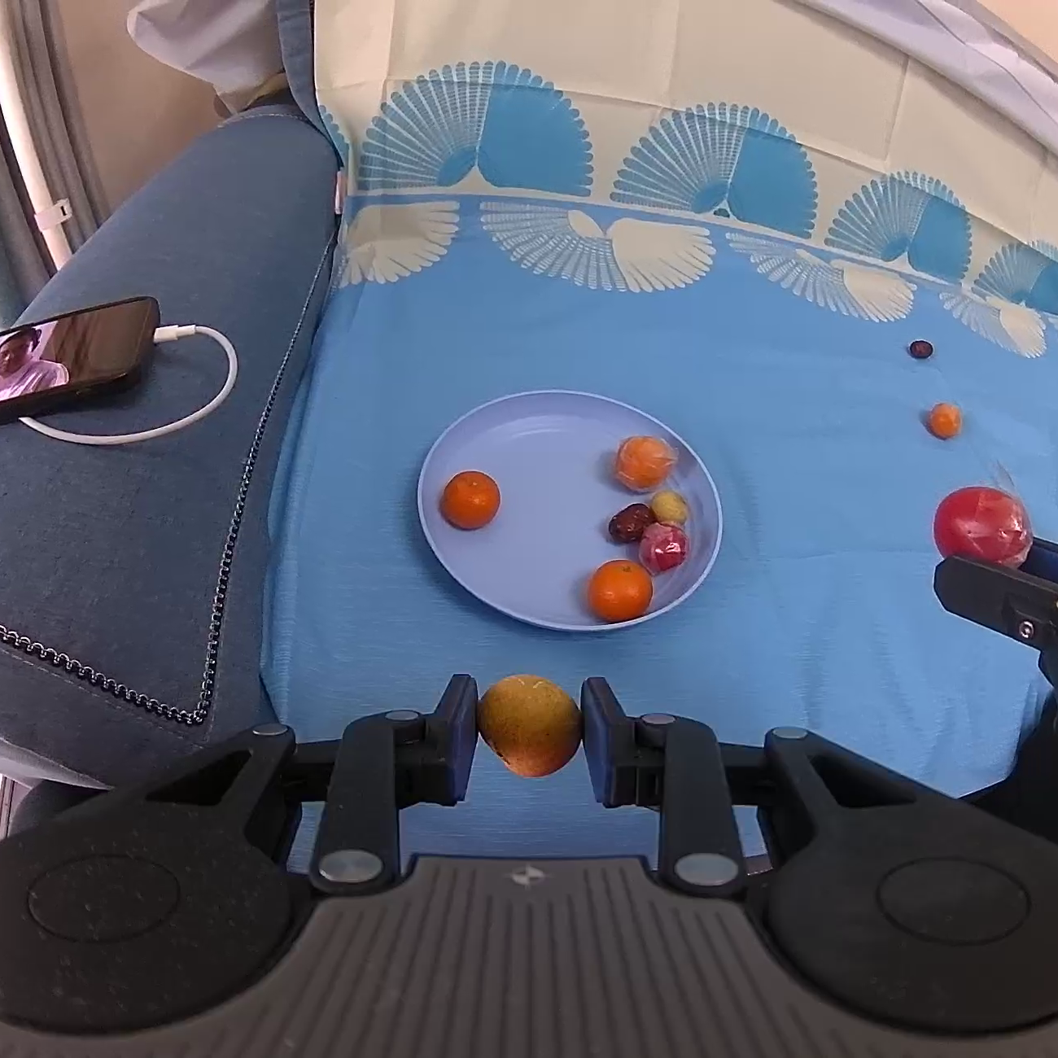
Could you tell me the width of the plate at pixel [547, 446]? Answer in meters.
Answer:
0.200 meters
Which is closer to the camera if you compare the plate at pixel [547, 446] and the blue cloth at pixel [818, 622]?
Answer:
the blue cloth
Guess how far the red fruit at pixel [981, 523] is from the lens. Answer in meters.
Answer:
0.147 meters
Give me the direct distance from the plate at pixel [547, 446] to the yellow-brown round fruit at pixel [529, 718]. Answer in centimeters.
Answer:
32.8 centimeters
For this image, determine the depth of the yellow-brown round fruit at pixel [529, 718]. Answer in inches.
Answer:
5.1 inches
